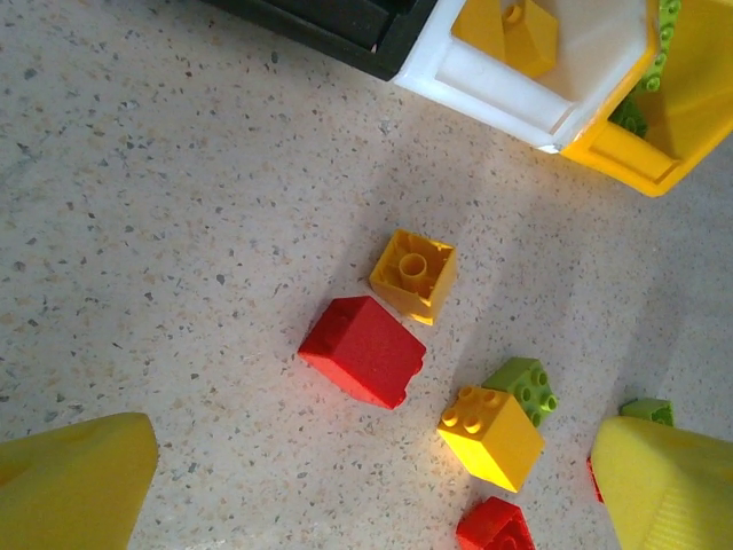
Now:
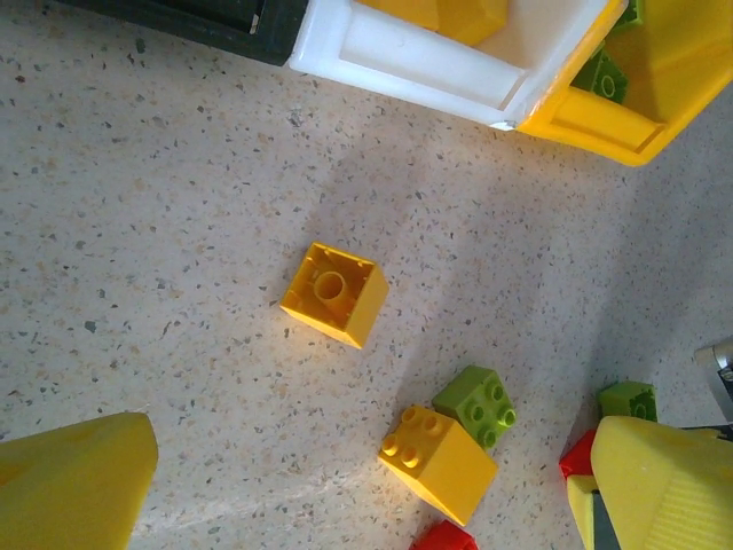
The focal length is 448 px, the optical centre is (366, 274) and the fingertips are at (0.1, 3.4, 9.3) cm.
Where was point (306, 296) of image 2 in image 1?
[391, 273]
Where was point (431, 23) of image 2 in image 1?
[501, 59]
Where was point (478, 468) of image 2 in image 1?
[528, 440]
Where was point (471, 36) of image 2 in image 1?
[531, 71]
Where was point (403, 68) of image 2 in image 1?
[480, 92]
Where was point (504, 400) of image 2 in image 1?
[547, 387]
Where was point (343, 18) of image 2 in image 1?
[443, 47]
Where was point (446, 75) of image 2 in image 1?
[511, 100]
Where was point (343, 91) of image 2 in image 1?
[421, 109]
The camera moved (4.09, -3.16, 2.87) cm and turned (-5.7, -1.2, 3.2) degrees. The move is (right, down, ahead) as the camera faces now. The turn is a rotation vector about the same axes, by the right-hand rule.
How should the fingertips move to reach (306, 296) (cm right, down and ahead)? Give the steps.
Same point in image 1: (391, 273)
Lens distortion: small
With the camera's turn undone = (391, 273) rotated by (5.7, 1.2, -3.2) degrees = (399, 227)
Disparity in x = 399 - 306 = 93 px
Pixels from centre = 399 - 366 = 33 px
Depth = (focal length * move right - pixels from centre * move ahead) / disparity = (448 * 4.09 - 33 * 2.87) / 93 = (1832.32 - 94.71) / 93 = 1737.61 / 93 = 18.7 cm
Right of the camera = (x - centre x) * depth / focal length = (306 - 366) * 18.7 / 448 = -2.5 cm
Down from the camera = (y - centre y) * depth / focal length = (296 - 274) * 18.7 / 448 = 0.9 cm
From the fingertips = (right, down, depth) - fingertips = (-2.5, 0.9, 18.7) - (0.1, 3.4, 9.3) = (-2.6, -2.5, 9.4) cm
If I closed now, would that point be between the fingertips? no
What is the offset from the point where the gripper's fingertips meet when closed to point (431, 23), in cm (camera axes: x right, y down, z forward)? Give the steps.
Same point in image 1: (501, 59)
Lens distortion: small
With the camera's turn undone = (501, 59) rotated by (5.7, 1.2, -3.2) degrees = (505, -9)
Disparity in x = 505 - 431 = 74 px
Pixels from centre = 505 - 366 = 139 px
Depth = (focal length * move right - pixels from centre * move ahead) / disparity = (448 * 4.09 - 139 * 2.87) / 74 = (1832.32 - 398.93) / 74 = 1433.39 / 74 = 19.4 cm
Right of the camera = (x - centre x) * depth / focal length = (431 - 366) * 19.4 / 448 = 2.8 cm
Down from the camera = (y - centre y) * depth / focal length = (23 - 274) * 19.4 / 448 = -10.9 cm
From the fingertips = (right, down, depth) - fingertips = (2.8, -10.9, 19.4) - (0.1, 3.4, 9.3) = (2.7, -14.3, 10.1) cm
If I closed now, would that point be between the fingertips? no
